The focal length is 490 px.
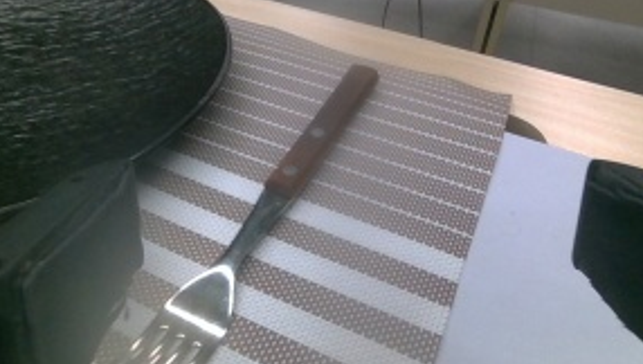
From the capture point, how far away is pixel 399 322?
0.170m

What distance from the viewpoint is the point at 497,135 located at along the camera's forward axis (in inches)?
9.34

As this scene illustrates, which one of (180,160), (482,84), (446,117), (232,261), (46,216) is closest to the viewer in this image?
(46,216)

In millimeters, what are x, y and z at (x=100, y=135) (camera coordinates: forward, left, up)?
(210, 96, 20)

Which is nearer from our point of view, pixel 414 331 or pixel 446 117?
pixel 414 331

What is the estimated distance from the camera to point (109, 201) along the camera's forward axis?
0.075m

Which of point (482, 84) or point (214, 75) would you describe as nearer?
point (214, 75)

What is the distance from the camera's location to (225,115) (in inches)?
9.51

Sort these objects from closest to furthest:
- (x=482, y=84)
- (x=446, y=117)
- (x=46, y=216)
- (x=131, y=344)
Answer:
(x=46, y=216) → (x=131, y=344) → (x=446, y=117) → (x=482, y=84)

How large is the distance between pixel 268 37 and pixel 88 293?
265 mm

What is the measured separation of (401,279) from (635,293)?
10.3 cm

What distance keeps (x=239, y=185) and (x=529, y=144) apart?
0.138 metres

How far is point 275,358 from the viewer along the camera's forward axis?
160mm

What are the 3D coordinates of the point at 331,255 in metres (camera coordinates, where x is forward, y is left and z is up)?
(0.187, -0.004, -0.027)

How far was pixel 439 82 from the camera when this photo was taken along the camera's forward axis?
0.287m

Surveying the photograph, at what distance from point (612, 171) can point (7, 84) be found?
0.874 ft

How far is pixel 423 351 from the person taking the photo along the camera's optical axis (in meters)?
0.163

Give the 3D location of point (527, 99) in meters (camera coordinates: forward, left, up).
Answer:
(0.293, -0.124, 0.050)

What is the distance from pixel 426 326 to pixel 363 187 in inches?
2.58

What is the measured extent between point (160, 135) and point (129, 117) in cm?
3.6

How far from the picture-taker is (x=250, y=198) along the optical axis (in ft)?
0.674

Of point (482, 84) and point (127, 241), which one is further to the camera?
point (482, 84)

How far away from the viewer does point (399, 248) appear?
191 mm
